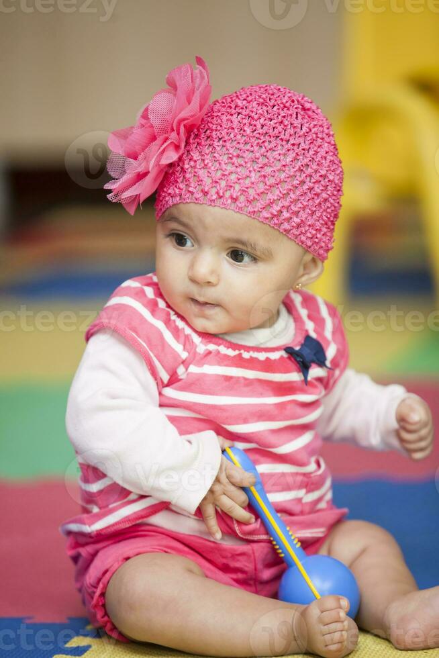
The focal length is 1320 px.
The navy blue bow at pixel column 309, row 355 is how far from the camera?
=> 1.021 meters
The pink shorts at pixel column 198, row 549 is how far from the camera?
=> 0.965 meters
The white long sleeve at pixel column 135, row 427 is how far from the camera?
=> 0.928 meters
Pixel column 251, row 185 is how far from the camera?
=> 0.954 meters
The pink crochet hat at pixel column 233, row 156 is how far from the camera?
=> 0.962 meters
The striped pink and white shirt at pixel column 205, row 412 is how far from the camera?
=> 0.973 meters
